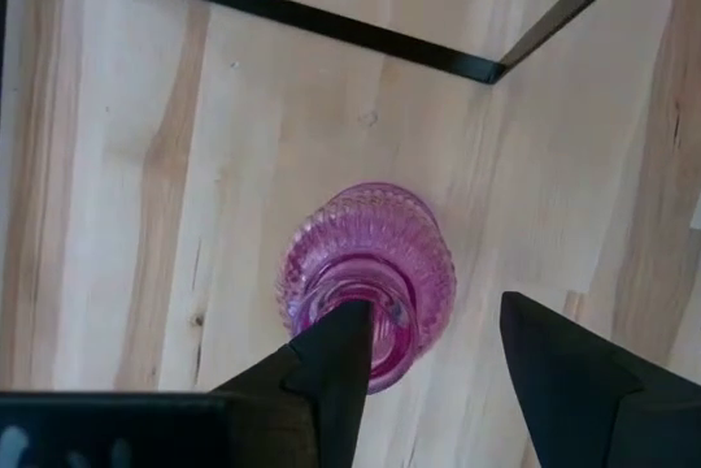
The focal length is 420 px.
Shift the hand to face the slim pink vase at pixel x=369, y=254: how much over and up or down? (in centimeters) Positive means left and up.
(+2.0, +1.0)
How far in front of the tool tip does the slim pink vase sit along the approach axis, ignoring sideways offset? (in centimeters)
1.4
